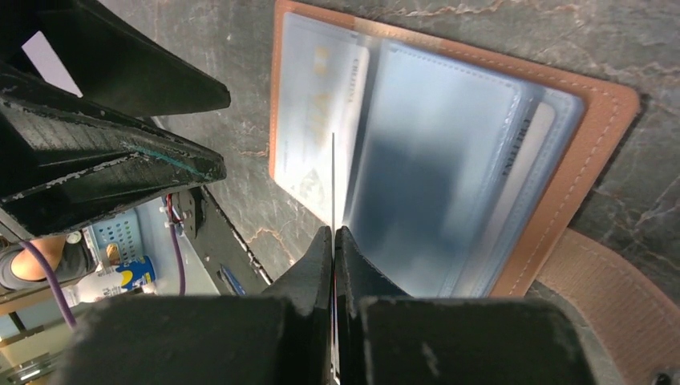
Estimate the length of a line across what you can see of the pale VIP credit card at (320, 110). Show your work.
True size ≈ 9.4 cm
Opposite edges: (313, 212), (327, 24)
Apparent size = √((327 - 313)² + (212 - 24)²) = 189 px
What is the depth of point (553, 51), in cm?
9.5
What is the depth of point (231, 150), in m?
0.28
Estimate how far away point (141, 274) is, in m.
0.72
